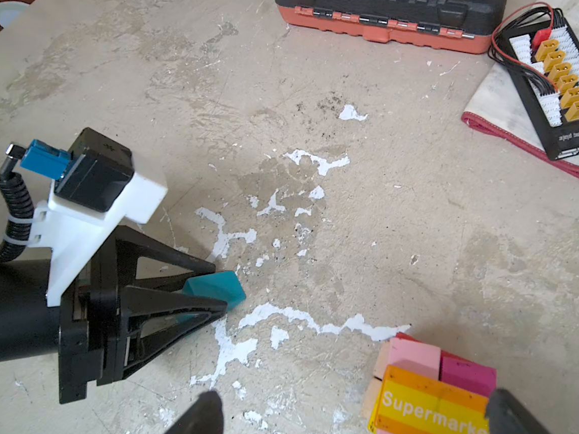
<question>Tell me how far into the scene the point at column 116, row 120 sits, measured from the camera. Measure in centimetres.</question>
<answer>44.8</answer>
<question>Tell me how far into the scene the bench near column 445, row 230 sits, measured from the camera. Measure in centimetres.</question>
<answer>28.4</answer>
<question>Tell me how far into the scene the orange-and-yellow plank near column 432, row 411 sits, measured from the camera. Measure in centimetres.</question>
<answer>16.0</answer>
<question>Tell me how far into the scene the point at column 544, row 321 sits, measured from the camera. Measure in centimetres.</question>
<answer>23.2</answer>
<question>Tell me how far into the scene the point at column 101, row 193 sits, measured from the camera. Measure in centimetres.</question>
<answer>20.4</answer>
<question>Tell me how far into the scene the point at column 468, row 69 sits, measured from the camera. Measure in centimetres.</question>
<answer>35.2</answer>
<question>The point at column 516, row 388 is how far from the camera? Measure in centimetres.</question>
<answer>22.1</answer>
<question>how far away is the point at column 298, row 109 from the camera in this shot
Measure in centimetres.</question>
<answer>38.6</answer>
